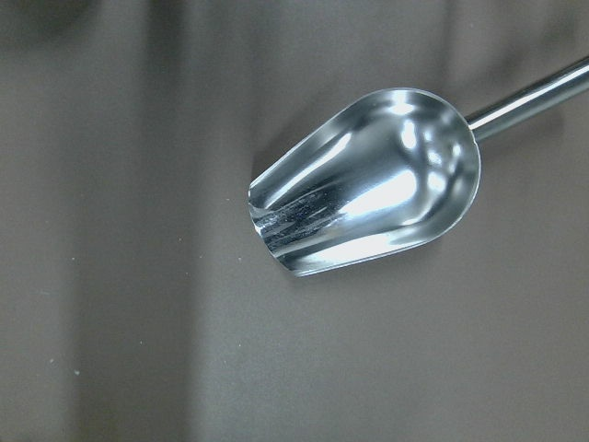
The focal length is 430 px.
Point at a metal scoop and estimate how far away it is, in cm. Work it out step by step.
Pixel: (368, 192)
Edge pixels: (404, 89), (448, 229)
Size in the image = sqrt((448 - 404)**2 + (229 - 89)**2) = 147 px
True size ~ 8.9 cm
Depth = focal length * true size / size in the image = 430 * 8.9 / 147 = 26.0 cm
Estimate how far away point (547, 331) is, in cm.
31.1
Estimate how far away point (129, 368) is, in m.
0.303
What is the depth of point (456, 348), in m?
0.310
